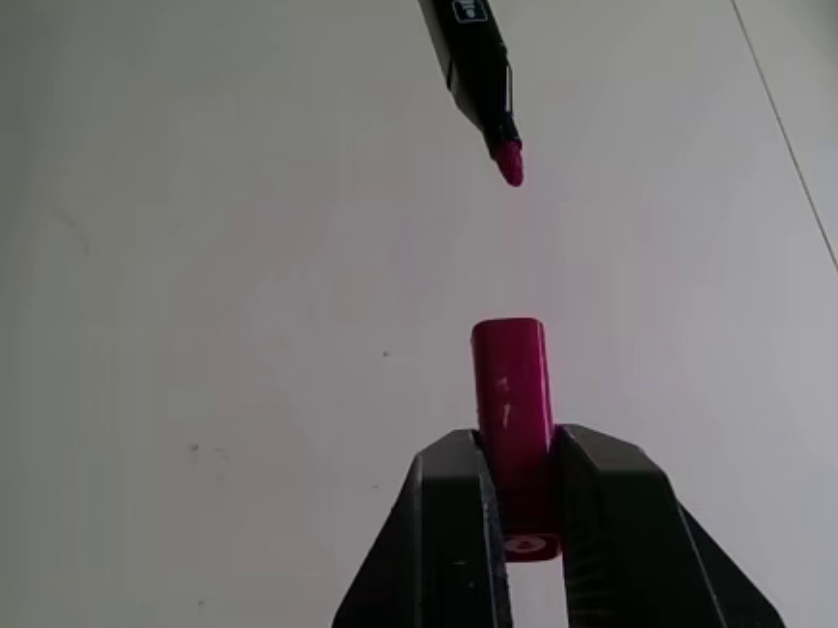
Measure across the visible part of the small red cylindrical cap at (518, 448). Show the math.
Real size ≈ 3.3 cm
Edge pixels: (505, 320), (530, 562)
Size in pixels = sqrt((530 - 505)^2 + (562 - 320)^2) = 243 px
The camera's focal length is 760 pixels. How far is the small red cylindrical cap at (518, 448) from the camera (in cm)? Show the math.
Distance from the camera = focal length * real size / size in pixels = 760 * 3.3 / 243 = 10.3 cm
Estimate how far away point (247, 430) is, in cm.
21.3
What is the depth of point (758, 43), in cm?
35.6
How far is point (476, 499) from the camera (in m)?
0.07
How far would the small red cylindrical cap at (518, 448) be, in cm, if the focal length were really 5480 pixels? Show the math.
Distance from the camera = focal length * real size / size in pixels = 5480 * 3.3 / 243 = 74.4 cm
